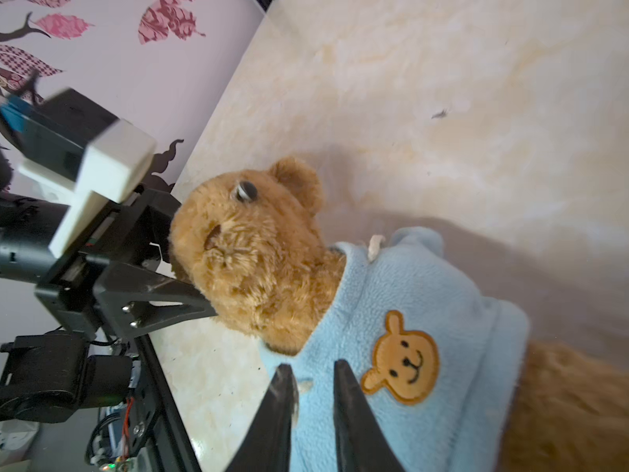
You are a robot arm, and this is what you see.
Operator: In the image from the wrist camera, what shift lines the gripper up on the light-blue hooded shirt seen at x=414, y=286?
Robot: right by 5.4 cm, up by 0.1 cm
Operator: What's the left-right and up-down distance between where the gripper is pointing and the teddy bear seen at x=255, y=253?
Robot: left by 3.0 cm, up by 0.5 cm
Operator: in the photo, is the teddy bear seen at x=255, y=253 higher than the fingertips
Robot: yes
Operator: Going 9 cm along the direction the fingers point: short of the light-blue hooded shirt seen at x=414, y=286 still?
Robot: no
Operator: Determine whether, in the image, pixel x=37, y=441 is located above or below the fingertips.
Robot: below
